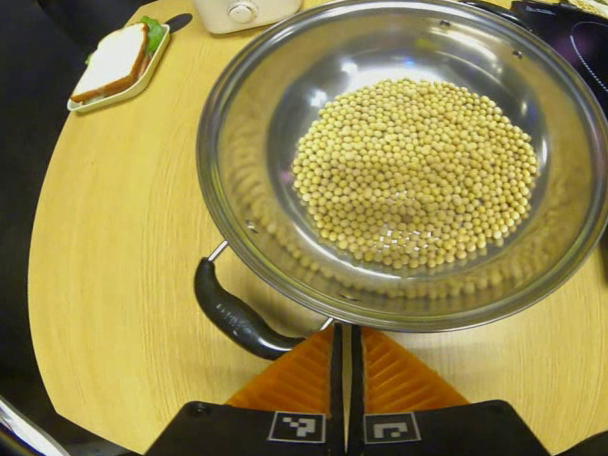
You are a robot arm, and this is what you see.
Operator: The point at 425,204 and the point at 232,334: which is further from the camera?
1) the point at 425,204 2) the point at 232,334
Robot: 1)
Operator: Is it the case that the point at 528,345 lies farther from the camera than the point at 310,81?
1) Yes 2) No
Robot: 2)
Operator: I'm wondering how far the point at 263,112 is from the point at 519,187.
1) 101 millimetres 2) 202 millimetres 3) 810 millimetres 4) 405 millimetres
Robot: 2)
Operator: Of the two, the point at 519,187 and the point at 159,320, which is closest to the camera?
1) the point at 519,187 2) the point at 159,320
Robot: 1)
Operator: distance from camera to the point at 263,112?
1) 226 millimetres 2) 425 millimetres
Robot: 1)
